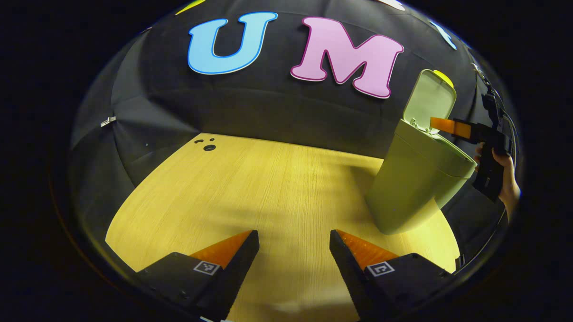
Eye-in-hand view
Q: So how far away from us is the pale green desktop garbage bin at (418, 181) in this picture? [centimetres]
A: 20.6
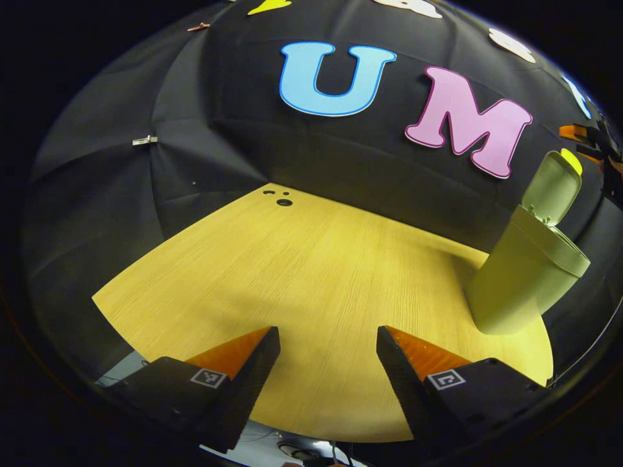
Q: So how far away from us is the wooden table at (300, 272) in this picture? [centimetres]
A: 41.8
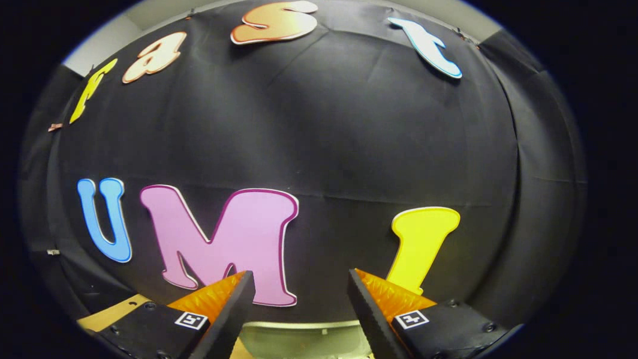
Q: So how far away from us is the surface at (298, 123) in this picture? [centimetres]
A: 30.2
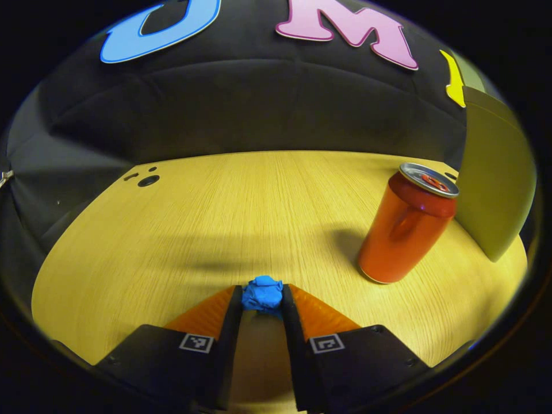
Q: So how far away from us is the pop can at (405, 225) in this picture? [centimetres]
A: 10.8
